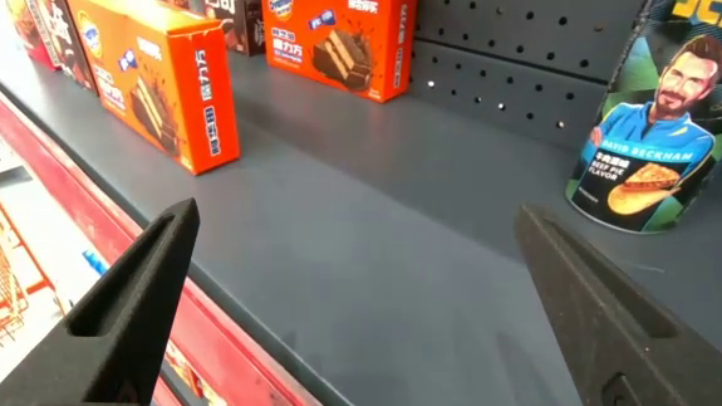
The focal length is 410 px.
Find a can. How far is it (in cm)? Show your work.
Pixel: (659, 142)
Endpoints: (616, 226), (714, 28)
Size in the image = sqrt((714 - 616)^2 + (226 - 28)^2) = 221 px
Real size ≈ 11.1 cm
Distance = focal length * real size / size in the image = 410 * 11.1 / 221 = 20.6 cm
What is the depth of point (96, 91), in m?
0.400
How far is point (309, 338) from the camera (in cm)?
18.3
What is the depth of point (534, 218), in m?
0.112
